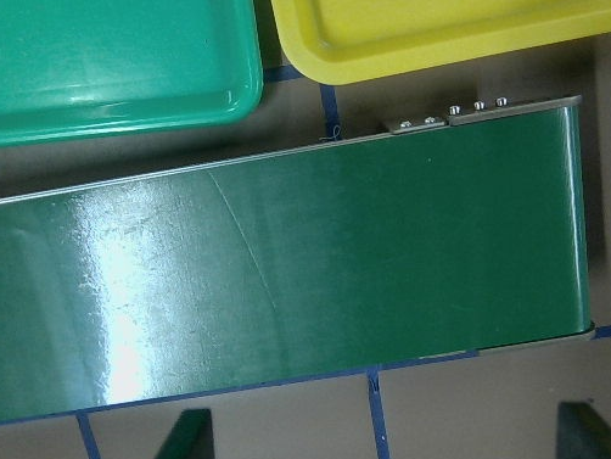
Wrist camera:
In this image, the depth of the spot at pixel (82, 251) is roughly thirty-seven centimetres.
Measured point to point, the spot at pixel (66, 434) and the spot at pixel (82, 251) are twenty-one centimetres apart.
The spot at pixel (116, 301) has a depth from the camera of thirty-seven centimetres.
The depth of the spot at pixel (407, 345) is thirty-seven centimetres.
The difference in camera distance, the spot at pixel (66, 434) minus the spot at pixel (364, 251), is fourteen centimetres.
A straight line from the spot at pixel (364, 251) to the spot at pixel (116, 301) would be sixteen centimetres long.
